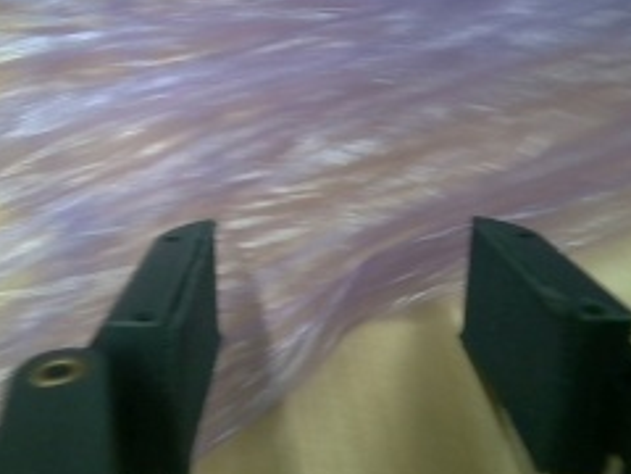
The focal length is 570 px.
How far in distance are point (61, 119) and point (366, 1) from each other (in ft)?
0.280

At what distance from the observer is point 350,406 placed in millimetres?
101

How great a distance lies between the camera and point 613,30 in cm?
15.2

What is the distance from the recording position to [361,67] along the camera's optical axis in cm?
13.2

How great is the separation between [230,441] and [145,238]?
0.120 ft

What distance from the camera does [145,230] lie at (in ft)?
0.324

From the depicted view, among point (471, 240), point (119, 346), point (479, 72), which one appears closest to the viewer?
point (119, 346)

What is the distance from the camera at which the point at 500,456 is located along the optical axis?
9.8cm

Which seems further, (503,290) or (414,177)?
(414,177)

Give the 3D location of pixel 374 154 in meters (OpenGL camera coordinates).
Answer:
(0.011, 0.016, -0.111)

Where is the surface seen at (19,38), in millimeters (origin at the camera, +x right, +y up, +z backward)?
(-75, 51, -141)

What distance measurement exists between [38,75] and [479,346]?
0.114 m

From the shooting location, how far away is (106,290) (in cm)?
9.4

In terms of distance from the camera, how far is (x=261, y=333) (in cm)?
8.9

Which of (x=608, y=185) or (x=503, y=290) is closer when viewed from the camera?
(x=503, y=290)

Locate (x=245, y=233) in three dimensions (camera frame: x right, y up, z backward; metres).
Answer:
(-0.012, 0.001, -0.098)

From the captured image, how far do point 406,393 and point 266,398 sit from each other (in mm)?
28

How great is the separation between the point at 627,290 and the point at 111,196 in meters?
0.101

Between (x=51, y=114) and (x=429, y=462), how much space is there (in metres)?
0.103

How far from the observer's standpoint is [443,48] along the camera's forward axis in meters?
0.139

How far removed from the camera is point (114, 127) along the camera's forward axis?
11.8 cm

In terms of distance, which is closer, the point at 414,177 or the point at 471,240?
the point at 471,240

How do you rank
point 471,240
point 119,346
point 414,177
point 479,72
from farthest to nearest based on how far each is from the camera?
point 479,72
point 414,177
point 471,240
point 119,346
